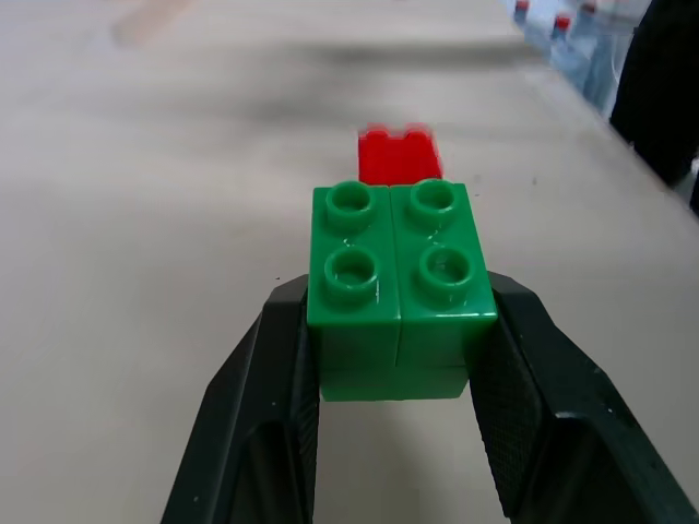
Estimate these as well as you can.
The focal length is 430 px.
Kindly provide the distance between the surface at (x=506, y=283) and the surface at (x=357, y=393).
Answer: ~3.8 cm.
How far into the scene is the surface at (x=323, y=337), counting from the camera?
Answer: ~7.5 cm.
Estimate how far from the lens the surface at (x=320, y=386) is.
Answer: ~8.8 cm.
